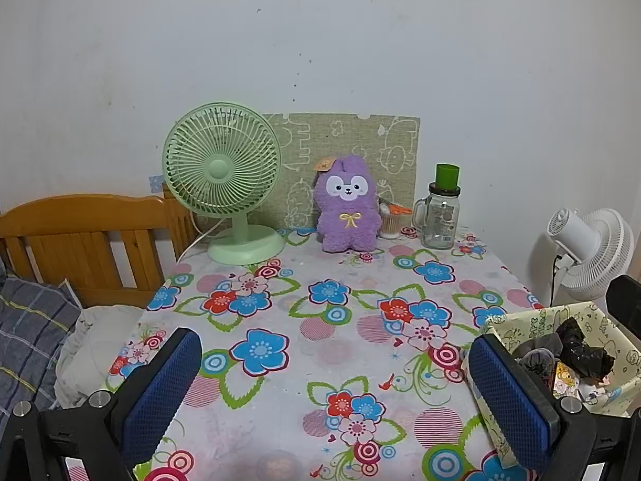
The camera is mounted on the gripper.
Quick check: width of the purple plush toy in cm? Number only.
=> 12.7
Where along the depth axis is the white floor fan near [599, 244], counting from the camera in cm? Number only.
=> 68.0
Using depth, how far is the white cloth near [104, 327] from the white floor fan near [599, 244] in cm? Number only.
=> 125.0
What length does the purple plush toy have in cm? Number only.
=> 21.2
